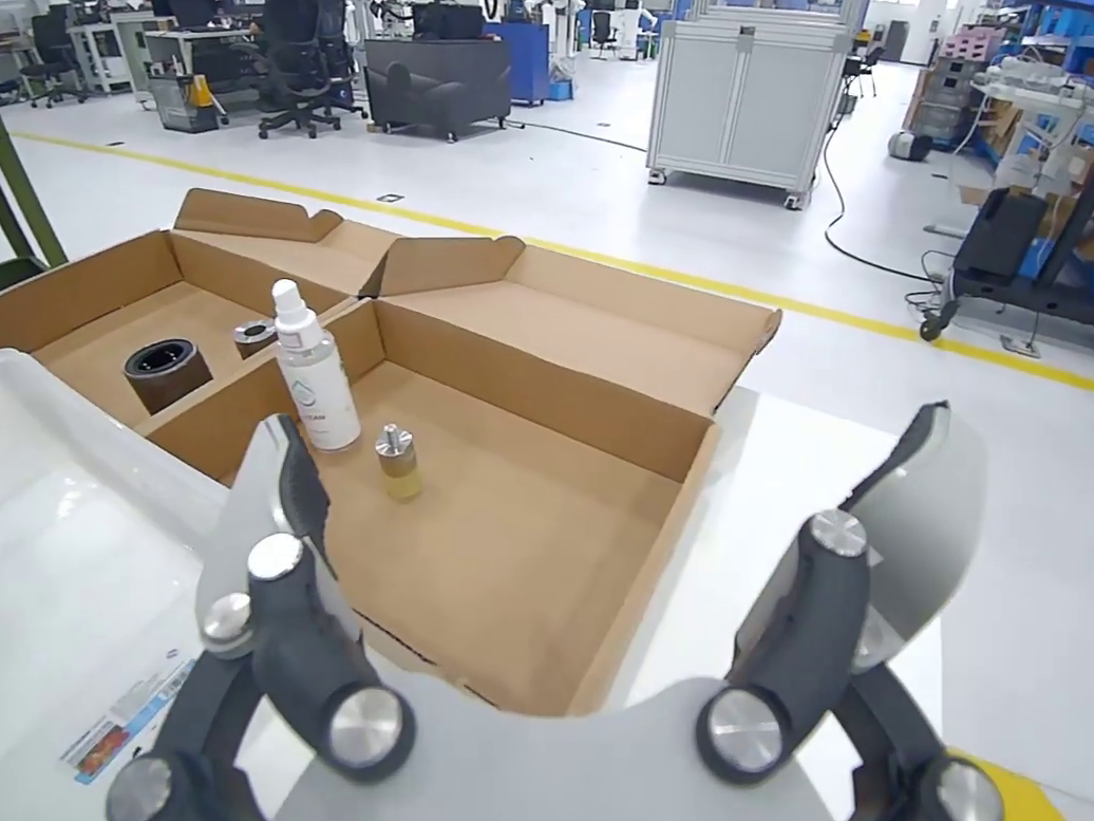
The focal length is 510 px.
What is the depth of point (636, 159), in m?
3.66
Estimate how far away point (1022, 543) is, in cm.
105.6
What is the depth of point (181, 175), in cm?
292.7
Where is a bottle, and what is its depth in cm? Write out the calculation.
Position in the image: (307, 374)
Edges: (283, 376), (339, 354)
Size in the image = √((339 - 283)² + (376 - 354)²) = 60 px
Real size ≈ 4.0 cm
Distance = focal length × real size / size in the image = 510 × 4.0 / 60 = 34.0 cm
